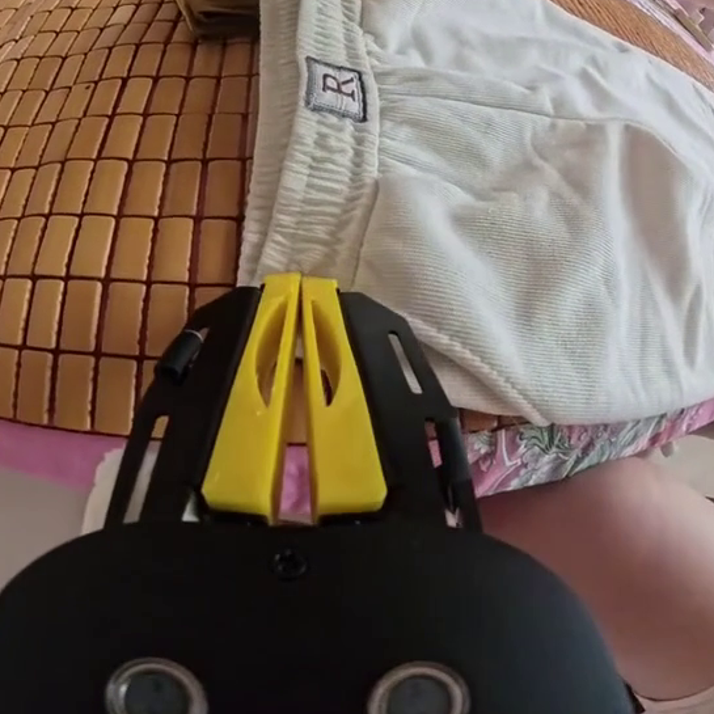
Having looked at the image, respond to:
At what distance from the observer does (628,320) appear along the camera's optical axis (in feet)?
0.698

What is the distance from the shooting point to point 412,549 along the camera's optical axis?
57mm

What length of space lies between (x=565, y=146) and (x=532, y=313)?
14.5cm

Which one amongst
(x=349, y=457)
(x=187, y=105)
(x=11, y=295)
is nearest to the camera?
(x=349, y=457)

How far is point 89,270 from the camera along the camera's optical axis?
165 millimetres

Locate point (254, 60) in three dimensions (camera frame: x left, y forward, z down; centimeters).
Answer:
(7.3, 20.9, -22.0)

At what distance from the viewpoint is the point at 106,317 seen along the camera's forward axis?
0.167 m

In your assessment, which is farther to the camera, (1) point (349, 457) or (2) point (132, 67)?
(2) point (132, 67)

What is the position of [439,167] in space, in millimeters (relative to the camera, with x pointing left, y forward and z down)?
(-54, 202, -112)

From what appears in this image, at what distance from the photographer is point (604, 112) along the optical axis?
267mm

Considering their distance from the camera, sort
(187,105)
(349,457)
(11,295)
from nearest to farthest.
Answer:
(349,457), (11,295), (187,105)

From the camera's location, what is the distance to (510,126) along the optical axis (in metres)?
0.219

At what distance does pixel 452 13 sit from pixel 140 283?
0.344 meters

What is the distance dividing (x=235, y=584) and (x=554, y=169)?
27.4cm

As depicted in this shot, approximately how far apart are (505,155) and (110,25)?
0.359 m

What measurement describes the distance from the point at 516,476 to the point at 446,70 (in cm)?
29.0

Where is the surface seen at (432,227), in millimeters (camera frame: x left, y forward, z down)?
(-41, 180, -65)

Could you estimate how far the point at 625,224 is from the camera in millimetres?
218

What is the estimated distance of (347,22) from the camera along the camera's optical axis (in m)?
0.187

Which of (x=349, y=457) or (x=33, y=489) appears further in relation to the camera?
(x=33, y=489)

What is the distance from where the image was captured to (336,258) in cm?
17.5

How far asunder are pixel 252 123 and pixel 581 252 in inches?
8.88
